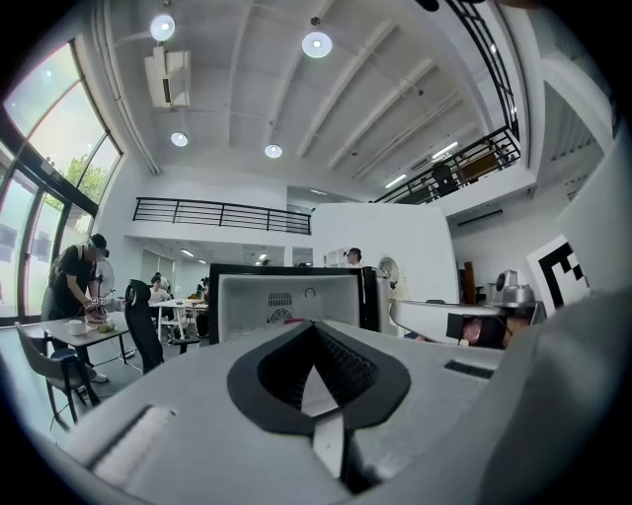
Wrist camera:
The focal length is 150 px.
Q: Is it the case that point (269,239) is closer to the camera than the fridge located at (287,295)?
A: No.
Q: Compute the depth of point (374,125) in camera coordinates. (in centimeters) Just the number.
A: 383.1
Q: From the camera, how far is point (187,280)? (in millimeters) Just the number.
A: 4126
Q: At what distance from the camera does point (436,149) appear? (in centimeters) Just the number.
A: 425.9
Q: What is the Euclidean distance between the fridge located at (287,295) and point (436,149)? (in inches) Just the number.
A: 294.8
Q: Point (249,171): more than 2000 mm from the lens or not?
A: Yes.
